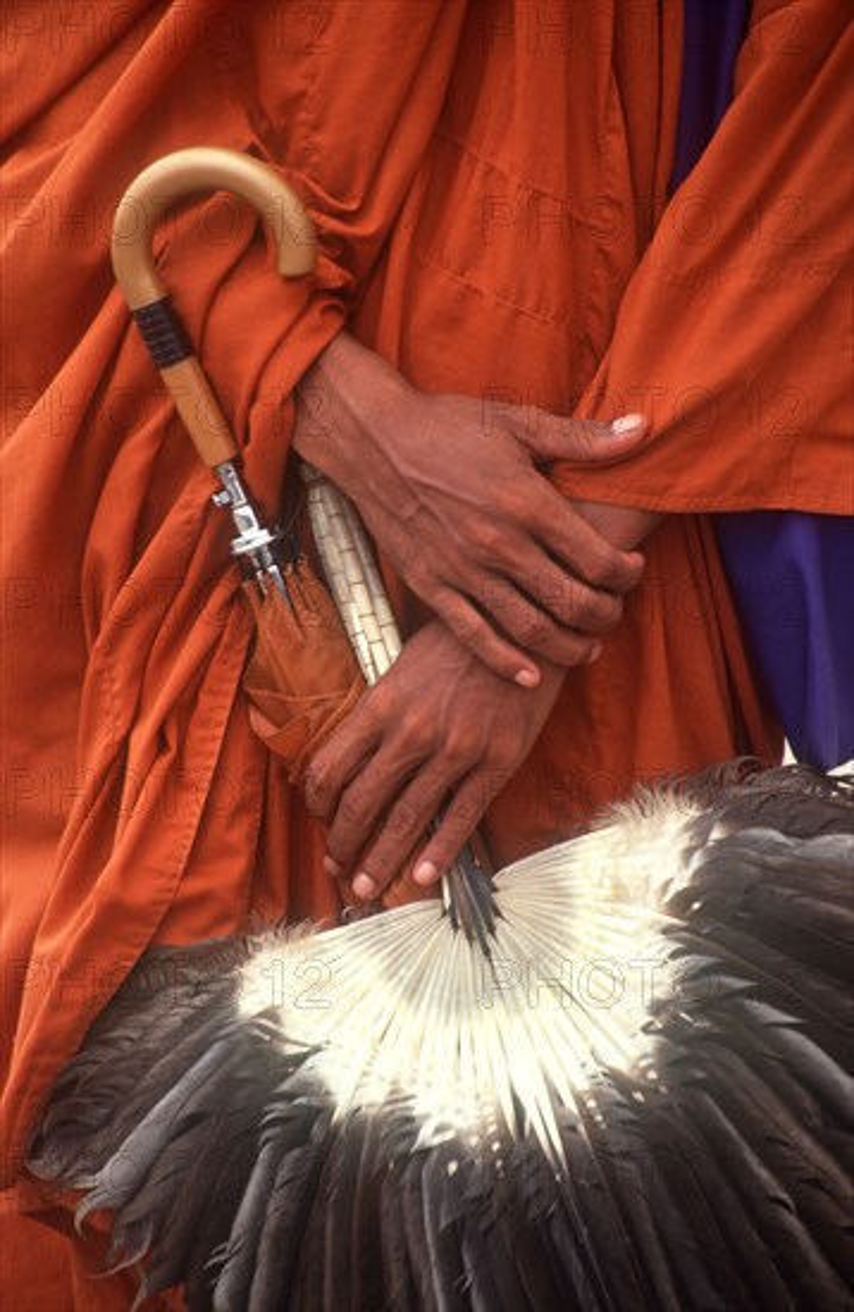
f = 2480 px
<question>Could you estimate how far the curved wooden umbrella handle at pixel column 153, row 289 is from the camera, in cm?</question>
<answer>around 113.9cm</answer>
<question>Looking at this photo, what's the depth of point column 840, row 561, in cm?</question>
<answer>around 117.1cm</answer>
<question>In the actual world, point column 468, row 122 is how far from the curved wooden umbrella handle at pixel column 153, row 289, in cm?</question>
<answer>around 17.2cm</answer>
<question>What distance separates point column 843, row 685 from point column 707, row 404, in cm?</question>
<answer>around 15.6cm</answer>
